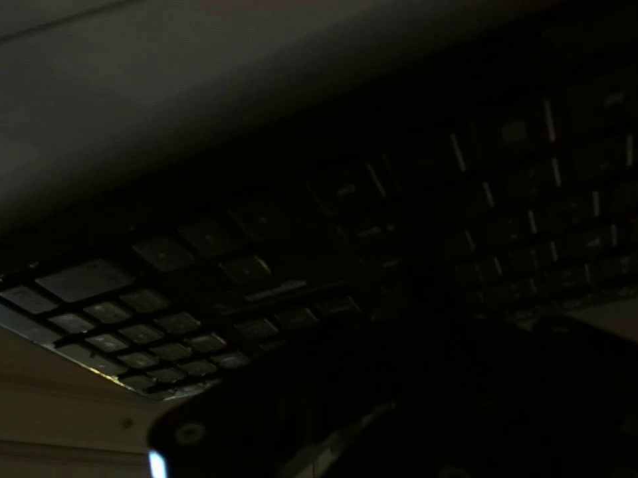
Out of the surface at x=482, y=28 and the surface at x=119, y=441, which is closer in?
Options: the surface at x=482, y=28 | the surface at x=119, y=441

the surface at x=482, y=28

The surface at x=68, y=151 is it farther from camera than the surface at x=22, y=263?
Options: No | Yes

No

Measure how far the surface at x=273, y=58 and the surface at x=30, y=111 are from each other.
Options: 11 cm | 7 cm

7 cm

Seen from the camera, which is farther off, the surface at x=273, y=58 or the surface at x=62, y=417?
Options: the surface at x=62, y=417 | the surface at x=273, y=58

the surface at x=62, y=417

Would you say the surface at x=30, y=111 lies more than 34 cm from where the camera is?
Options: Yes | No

No

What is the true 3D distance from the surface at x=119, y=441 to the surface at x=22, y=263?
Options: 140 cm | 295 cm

140 cm

